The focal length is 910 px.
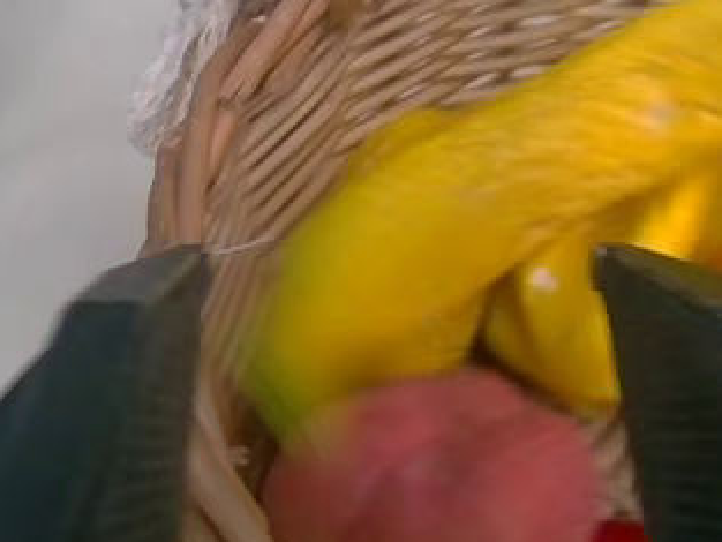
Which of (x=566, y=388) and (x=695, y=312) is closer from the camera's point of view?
(x=695, y=312)

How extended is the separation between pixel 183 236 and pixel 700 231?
11.3cm

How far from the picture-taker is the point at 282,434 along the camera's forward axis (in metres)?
0.177

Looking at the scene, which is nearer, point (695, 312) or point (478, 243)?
point (695, 312)

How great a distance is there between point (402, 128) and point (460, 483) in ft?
0.274

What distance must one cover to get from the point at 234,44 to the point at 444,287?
2.44 inches

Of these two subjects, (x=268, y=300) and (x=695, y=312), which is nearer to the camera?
(x=695, y=312)

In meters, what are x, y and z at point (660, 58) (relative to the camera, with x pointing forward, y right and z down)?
(0.174, 0.058, -0.041)

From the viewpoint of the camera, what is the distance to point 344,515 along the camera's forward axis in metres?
0.152

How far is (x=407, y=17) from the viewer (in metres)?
0.200

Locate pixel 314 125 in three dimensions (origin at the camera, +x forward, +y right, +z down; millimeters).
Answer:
(193, -10, -31)

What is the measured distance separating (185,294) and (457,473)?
0.079 metres

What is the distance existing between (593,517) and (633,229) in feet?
0.204

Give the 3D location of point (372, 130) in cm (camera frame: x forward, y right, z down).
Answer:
(20.5, 0.3, -3.2)

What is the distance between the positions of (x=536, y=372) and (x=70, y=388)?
0.488ft

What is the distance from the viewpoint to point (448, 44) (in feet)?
0.690

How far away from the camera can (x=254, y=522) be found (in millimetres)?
129

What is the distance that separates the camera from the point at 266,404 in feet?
0.579

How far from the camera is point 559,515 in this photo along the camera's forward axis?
0.155 metres

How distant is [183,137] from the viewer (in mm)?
165

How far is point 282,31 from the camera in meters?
0.175
